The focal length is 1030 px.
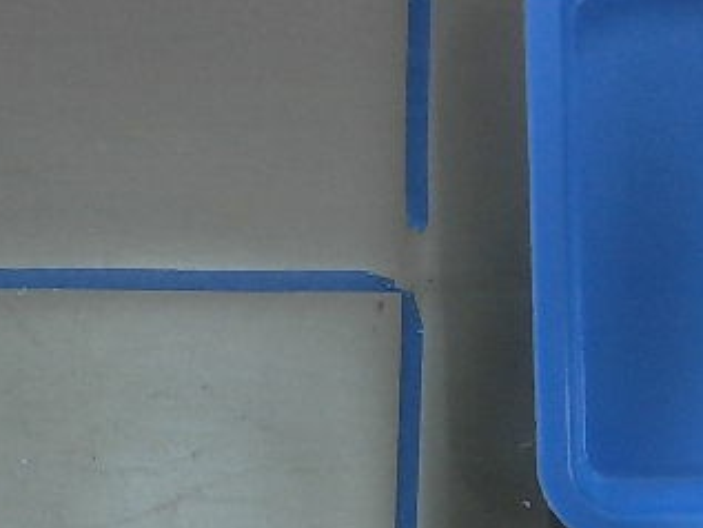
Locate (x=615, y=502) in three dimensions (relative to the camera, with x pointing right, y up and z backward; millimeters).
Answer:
(117, -106, -460)

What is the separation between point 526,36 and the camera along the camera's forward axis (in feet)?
1.458

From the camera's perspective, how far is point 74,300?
48.3 cm

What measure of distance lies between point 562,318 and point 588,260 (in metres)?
0.041

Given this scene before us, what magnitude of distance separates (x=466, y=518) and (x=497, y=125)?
7.07 inches

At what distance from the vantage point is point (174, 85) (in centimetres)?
48.2

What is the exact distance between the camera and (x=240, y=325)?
1.577 ft

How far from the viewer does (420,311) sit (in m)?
0.478

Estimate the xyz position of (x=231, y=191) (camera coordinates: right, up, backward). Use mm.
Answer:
(-56, 33, -481)

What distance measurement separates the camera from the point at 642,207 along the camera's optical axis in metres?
0.473

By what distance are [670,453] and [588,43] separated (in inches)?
7.30

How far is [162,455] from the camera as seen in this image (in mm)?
482

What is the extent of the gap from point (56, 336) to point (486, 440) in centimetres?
20.9

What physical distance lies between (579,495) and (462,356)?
8.1 centimetres

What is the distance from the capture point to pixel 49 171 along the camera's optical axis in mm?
484

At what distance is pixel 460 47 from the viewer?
0.477 m

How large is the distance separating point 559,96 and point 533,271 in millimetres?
73

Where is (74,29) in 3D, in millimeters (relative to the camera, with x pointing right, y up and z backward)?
(-129, 109, -484)
